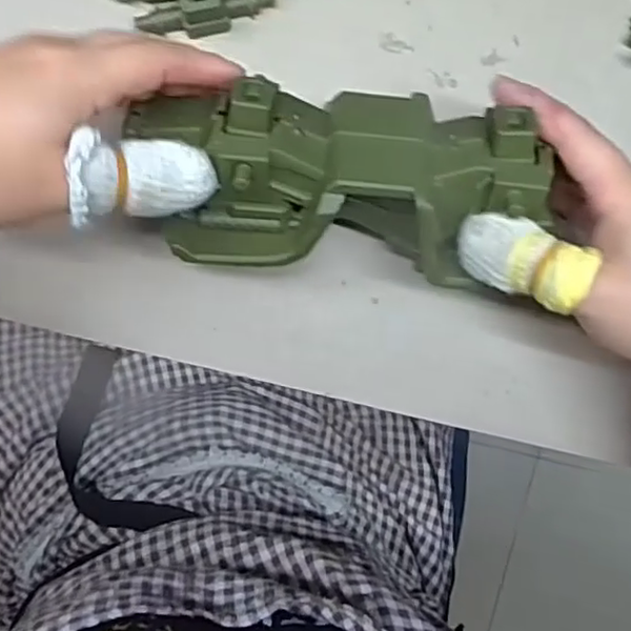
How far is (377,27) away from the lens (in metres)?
0.356

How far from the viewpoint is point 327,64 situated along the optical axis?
0.354 metres

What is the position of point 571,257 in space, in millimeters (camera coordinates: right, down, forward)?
(104, -23, 275)

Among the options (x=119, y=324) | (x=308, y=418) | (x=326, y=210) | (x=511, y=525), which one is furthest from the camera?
(x=511, y=525)

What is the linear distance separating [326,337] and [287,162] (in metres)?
0.108

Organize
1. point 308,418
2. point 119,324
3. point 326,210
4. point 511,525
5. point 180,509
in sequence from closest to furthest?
point 326,210
point 119,324
point 180,509
point 308,418
point 511,525

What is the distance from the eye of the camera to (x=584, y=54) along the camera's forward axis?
0.356 m

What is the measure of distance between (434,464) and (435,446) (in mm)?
14

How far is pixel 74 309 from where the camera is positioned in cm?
34.9

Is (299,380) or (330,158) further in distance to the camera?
(299,380)

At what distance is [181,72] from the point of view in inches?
11.03

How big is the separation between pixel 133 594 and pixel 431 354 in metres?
0.188

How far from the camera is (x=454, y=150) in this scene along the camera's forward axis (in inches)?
11.55

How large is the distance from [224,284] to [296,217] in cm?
7.1

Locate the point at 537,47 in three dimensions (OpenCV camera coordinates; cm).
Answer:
(11.4, -13.7, 35.7)

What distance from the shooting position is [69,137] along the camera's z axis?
0.248 metres

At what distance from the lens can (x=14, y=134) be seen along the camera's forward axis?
23.6 centimetres

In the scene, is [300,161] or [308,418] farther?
[308,418]

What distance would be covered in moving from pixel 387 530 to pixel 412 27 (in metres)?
0.339

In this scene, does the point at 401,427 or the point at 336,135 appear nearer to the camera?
the point at 336,135

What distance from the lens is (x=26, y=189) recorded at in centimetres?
24.5

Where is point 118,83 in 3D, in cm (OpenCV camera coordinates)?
(-7.4, -8.6, 26.3)

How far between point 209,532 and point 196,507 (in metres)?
0.068
